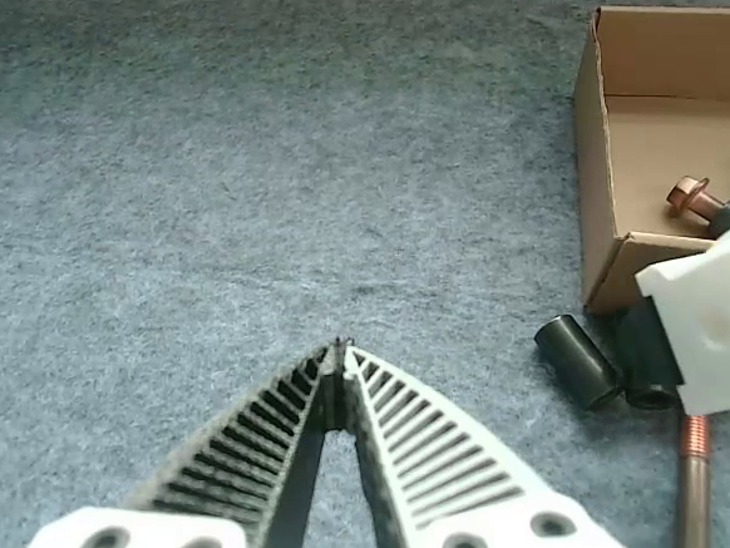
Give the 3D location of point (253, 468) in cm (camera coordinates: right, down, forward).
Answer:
(-1.8, 3.1, 9.2)

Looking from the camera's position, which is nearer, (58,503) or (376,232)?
(58,503)

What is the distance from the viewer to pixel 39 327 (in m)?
0.262

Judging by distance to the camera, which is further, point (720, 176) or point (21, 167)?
point (21, 167)

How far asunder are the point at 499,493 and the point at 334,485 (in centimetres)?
13.7

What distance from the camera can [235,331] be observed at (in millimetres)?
251

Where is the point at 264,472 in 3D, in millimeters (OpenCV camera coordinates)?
(-16, 32, 92)

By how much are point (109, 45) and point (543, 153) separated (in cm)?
29.9

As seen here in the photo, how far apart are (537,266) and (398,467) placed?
182 mm

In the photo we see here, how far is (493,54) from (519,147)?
8.3 centimetres

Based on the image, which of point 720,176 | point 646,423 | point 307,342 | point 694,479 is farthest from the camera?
point 720,176

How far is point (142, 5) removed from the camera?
1.363 feet

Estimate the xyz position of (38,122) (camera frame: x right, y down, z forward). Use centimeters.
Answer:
(-19.9, -9.3, 34.8)

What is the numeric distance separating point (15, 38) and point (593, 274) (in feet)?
1.389

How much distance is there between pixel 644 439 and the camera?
0.209 metres

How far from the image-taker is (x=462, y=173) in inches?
11.50

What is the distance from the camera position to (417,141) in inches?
12.17

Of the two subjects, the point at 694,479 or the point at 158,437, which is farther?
the point at 158,437

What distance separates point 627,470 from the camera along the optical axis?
0.666 ft

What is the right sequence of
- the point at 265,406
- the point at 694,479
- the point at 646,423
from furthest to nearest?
the point at 646,423 > the point at 694,479 > the point at 265,406

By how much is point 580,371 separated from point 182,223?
7.88 inches

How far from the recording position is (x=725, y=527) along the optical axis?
19.0 cm

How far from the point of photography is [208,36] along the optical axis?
15.17 inches
